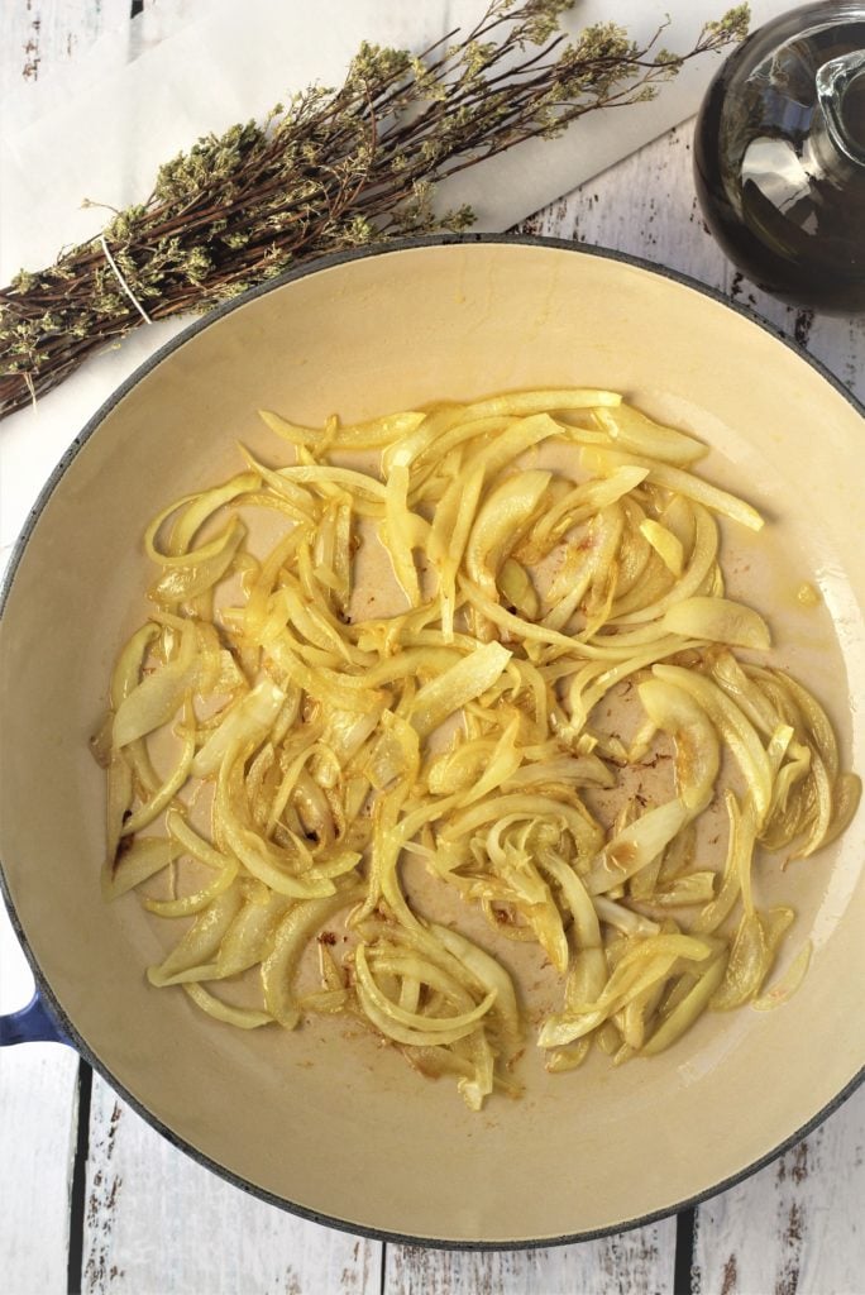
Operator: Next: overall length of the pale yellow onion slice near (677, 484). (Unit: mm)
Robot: 66
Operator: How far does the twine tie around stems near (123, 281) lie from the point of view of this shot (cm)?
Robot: 49.1
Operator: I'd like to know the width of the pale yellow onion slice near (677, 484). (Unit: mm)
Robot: 8
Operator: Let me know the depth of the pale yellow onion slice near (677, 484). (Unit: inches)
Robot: 20.1
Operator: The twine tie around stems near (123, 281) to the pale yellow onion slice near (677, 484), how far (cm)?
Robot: 19.8
